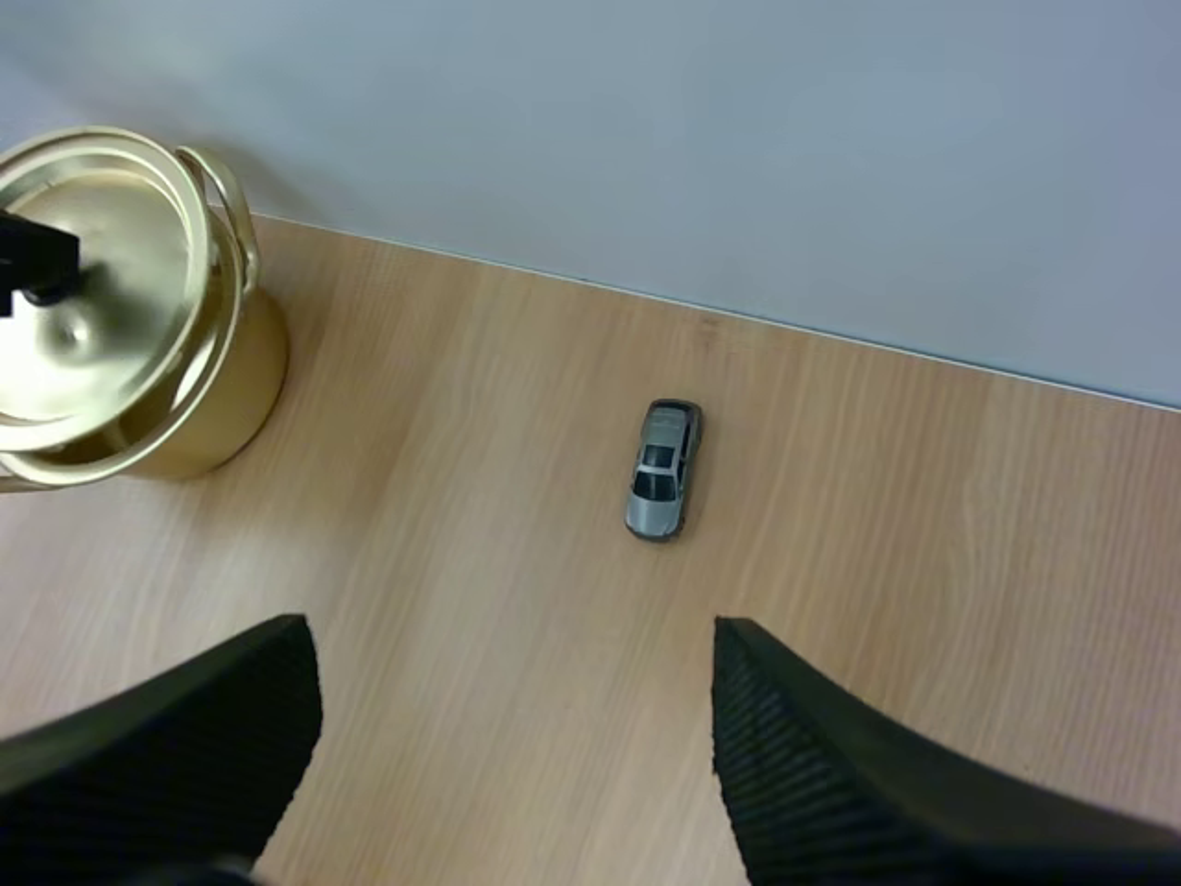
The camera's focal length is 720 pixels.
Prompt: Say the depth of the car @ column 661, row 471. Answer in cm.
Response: 32.0 centimeters

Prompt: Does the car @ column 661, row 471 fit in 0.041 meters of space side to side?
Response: Yes

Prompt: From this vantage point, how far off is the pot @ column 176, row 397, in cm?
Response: 33.5 centimeters

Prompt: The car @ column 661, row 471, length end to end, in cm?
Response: 6.5 centimeters

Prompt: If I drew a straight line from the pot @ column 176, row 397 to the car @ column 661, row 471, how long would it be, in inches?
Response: 9.1 inches

